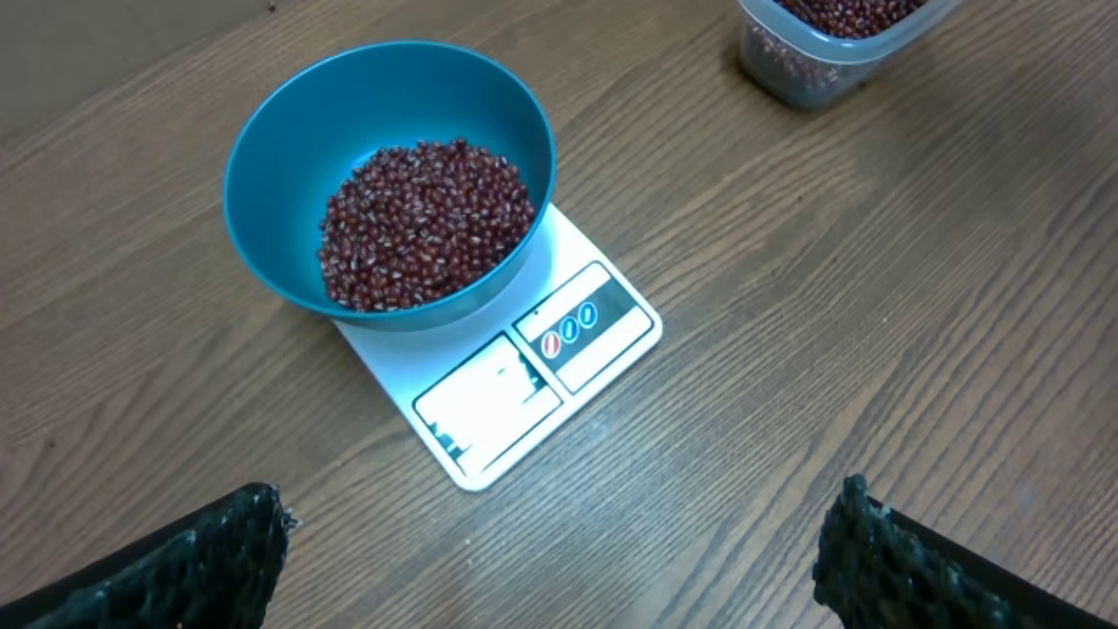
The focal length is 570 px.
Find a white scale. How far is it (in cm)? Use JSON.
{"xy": [523, 378], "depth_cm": 32.7}
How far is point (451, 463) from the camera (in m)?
0.310
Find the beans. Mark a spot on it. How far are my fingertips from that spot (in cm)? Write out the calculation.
Where the fingertips would meet: at (555, 517), depth ≈ 9.5 cm
Beans: at (425, 221), depth ≈ 32.2 cm
Forward = object depth - fingertip depth = 32.2 - 9.5 = 22.7 cm
Right of the fingertips ≈ -7.6 cm
Down from the fingertips ≈ -8.8 cm
Straight-line distance = √(forward² + right² + down²) = √(22.7² + (-7.6)² + (-8.8)²) = 25.5 cm
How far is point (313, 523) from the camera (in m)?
0.315
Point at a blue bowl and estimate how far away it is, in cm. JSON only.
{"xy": [287, 142], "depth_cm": 31.5}
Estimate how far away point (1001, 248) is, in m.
0.376
